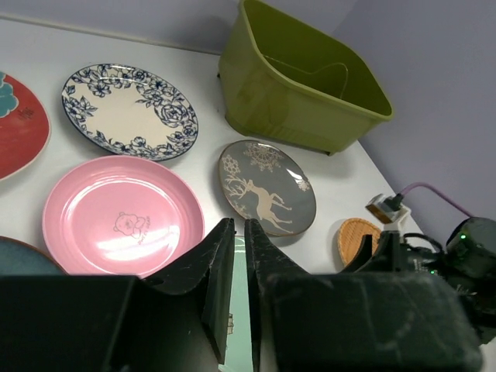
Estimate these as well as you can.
Prompt: Which side of the image should the plate seen at (121, 215) move toward to become horizontally centred?
Response: right

Prompt: For the bin seen at (298, 88) to end up at the plate seen at (121, 215), does it shift right or left?
Response: left

